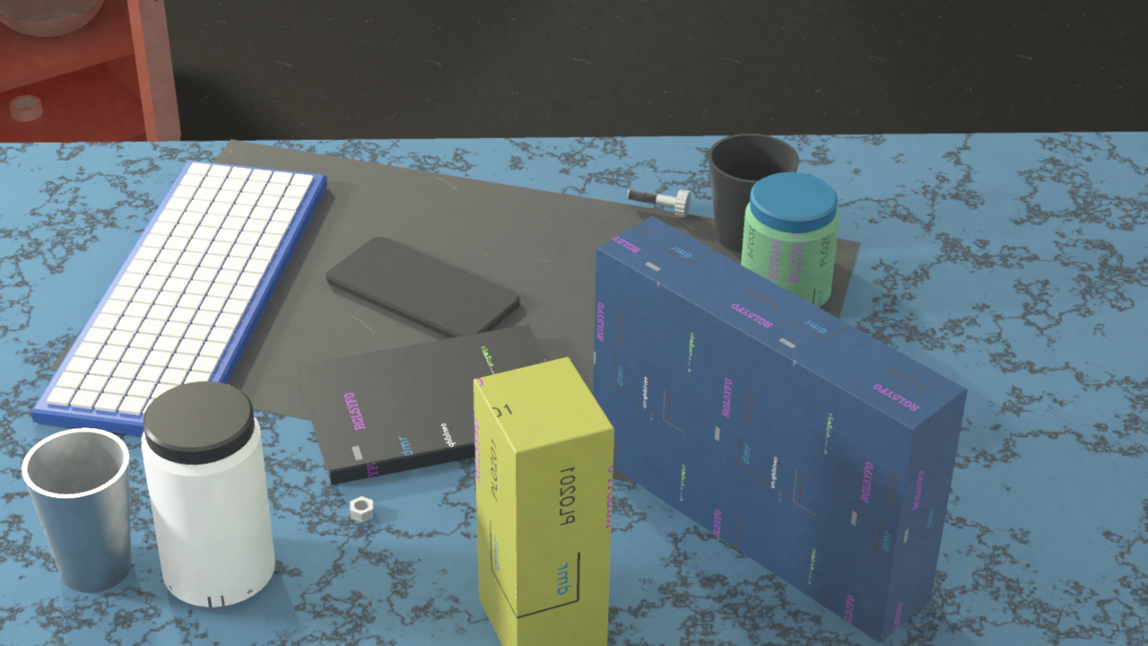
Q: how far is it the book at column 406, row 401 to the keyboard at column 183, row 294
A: 23 centimetres.
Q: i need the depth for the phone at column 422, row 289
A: 160 centimetres.
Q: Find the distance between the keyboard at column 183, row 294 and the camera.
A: 158 centimetres.
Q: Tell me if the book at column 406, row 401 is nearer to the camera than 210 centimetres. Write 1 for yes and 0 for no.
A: 1
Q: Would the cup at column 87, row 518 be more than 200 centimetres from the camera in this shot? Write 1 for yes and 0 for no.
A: 0
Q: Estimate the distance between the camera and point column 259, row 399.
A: 150 centimetres.
